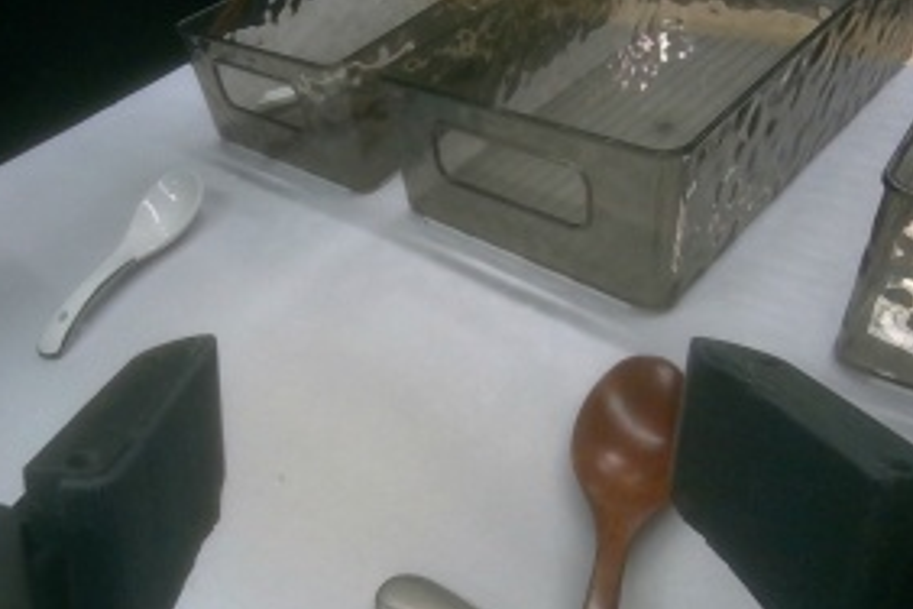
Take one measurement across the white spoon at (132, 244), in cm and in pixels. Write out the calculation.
Physical size ≈ 12.6 cm
Opposite edges: (40, 337), (200, 176)
Size in the image = √((200 - 40)² + (337 - 176)²) = 227 px
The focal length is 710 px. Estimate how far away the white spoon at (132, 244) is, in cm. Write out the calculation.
Depth = focal length × physical size / size in the image = 710 × 12.6 / 227 = 39.4 cm
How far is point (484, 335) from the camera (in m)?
0.303
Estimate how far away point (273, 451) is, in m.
0.280
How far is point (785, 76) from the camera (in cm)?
26.8
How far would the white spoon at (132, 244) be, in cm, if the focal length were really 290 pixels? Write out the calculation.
Depth = focal length × physical size / size in the image = 290 × 12.6 / 227 = 16.1 cm
